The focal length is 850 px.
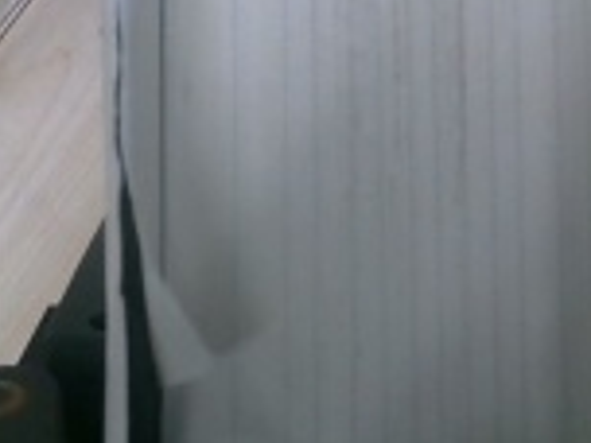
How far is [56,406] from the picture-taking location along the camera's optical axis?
0.241ft

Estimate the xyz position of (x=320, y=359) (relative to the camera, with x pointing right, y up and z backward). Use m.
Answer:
(0.002, -0.011, -0.070)

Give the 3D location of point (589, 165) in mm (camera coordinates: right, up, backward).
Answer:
(24, 5, -69)

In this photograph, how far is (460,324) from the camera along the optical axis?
7.0 centimetres

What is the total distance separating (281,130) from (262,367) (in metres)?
0.020

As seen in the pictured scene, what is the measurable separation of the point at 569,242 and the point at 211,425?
33mm

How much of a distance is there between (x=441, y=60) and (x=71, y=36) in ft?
0.777

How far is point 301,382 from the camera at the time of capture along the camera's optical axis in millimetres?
70

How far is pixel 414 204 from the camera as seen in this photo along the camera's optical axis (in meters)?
0.070

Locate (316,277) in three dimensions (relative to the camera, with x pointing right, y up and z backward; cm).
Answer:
(0.2, -0.5, -7.0)

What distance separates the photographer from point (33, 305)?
28.9 centimetres

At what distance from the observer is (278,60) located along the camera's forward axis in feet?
0.229

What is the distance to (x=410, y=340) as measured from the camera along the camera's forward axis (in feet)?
0.230

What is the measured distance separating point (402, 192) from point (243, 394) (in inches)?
0.84

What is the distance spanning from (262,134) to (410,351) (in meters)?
0.022

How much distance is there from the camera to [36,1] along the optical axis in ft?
0.926

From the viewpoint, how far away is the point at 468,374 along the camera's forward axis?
0.070 m

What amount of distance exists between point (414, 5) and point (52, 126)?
236 millimetres
